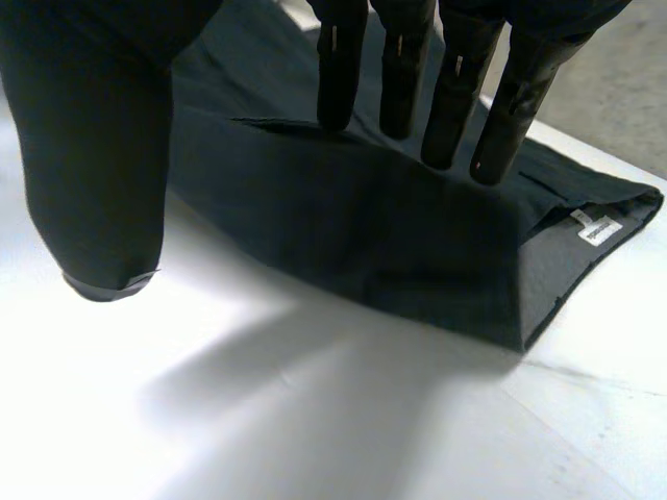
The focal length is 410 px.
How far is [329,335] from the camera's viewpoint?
0.182m

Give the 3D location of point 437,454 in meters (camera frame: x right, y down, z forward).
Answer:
(0.040, 0.078, 0.153)

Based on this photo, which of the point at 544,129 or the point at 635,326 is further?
the point at 544,129

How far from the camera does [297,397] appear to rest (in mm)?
156

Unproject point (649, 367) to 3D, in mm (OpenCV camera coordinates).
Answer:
(176, 66, 224)

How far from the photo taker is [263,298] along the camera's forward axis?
19.0 centimetres

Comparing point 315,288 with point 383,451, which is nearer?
point 383,451

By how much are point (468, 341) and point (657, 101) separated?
0.544m

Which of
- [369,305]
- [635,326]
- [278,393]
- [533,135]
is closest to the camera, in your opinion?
[278,393]

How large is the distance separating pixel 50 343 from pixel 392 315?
0.475 feet

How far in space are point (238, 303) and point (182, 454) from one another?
2.64 inches

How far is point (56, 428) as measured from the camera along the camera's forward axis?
5.23 inches

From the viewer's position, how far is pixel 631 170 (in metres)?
0.545

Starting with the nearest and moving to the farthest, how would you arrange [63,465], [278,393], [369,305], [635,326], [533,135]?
[63,465], [278,393], [369,305], [635,326], [533,135]

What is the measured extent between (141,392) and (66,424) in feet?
0.078

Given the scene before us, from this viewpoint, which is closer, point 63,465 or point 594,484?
point 63,465

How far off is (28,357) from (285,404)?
0.095 meters

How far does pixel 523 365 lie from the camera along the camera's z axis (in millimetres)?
201

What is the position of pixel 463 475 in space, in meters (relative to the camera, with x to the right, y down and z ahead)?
(0.049, 0.084, 0.150)

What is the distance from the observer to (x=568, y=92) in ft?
1.955

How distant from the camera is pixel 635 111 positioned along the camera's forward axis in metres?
0.552

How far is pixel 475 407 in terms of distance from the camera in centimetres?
17.4

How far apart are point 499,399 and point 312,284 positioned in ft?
0.328
